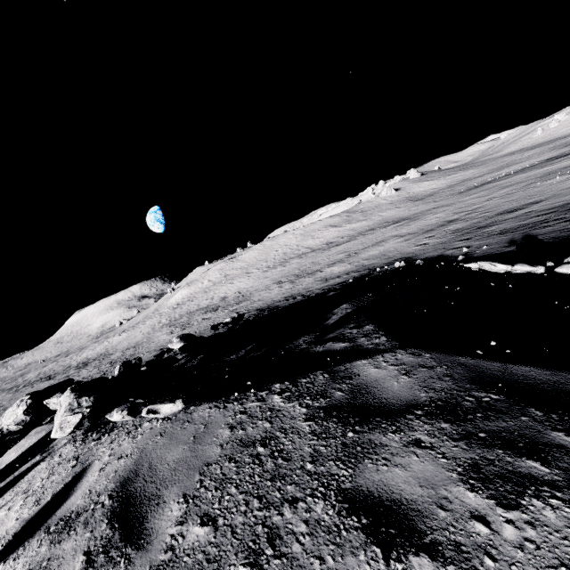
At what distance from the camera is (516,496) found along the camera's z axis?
1.92 metres

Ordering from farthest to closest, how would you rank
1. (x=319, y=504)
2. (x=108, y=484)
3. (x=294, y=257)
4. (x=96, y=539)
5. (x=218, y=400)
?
(x=294, y=257) > (x=218, y=400) > (x=108, y=484) > (x=96, y=539) > (x=319, y=504)

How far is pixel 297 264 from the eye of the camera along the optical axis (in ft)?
167

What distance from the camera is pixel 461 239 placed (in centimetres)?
2336

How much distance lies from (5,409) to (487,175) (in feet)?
319

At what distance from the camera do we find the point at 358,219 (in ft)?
226

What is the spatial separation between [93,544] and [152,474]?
0.70 meters

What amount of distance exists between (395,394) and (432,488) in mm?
1155

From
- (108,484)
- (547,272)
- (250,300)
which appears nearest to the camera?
(108,484)

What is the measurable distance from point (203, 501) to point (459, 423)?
8.04 feet

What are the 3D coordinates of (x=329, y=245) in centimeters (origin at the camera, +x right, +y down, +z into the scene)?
(867, -764, 5494)

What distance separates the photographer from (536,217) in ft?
67.3

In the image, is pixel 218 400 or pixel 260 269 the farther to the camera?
pixel 260 269

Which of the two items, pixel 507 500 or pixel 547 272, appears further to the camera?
pixel 547 272

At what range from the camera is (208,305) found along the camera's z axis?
175 feet

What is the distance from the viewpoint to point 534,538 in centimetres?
168

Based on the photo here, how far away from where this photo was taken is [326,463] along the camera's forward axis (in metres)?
2.62

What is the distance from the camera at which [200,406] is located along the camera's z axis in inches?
168

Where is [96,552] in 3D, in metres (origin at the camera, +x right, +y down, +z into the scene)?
(-1.65, 2.34, 2.49)

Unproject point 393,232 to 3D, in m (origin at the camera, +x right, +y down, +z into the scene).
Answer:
(15.99, -7.83, 42.12)

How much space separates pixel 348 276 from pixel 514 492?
26251mm

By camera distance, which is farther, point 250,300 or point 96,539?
point 250,300

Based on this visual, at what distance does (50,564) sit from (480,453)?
391 centimetres
